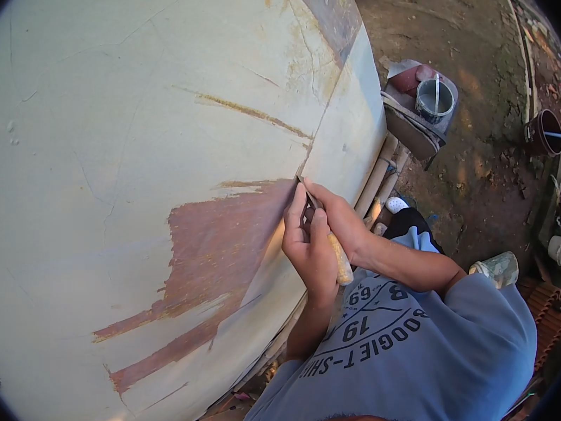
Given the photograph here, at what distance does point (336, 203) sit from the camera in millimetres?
284

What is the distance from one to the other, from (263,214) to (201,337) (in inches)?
10.46

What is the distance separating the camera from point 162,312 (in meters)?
0.20

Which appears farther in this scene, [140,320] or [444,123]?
[444,123]

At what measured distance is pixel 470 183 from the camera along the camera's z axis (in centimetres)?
112.1

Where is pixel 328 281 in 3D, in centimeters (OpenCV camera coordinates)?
(6.2, 9.1, 26.4)

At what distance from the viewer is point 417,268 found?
0.922 ft

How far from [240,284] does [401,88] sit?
120.1 centimetres

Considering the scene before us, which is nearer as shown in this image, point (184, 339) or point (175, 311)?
point (175, 311)

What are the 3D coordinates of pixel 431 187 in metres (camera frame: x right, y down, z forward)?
(1.103, -0.160, 1.300)

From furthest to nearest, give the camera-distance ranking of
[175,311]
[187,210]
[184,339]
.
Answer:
[184,339]
[175,311]
[187,210]

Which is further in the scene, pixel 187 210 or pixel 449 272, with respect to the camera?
pixel 449 272

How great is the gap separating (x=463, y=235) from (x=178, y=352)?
5.903 ft

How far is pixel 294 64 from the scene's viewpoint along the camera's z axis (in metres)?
0.17

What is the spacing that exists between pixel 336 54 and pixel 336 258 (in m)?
0.27

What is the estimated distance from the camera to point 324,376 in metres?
0.22

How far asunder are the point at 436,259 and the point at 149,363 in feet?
1.60

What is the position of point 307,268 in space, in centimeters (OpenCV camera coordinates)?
(3.5, 7.4, 27.0)

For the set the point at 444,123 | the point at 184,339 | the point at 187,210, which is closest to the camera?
the point at 187,210

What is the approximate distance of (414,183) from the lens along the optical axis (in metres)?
1.36

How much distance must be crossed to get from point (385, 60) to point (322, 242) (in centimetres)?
176.9

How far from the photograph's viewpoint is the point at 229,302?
35.1 centimetres

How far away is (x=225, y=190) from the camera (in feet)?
0.65
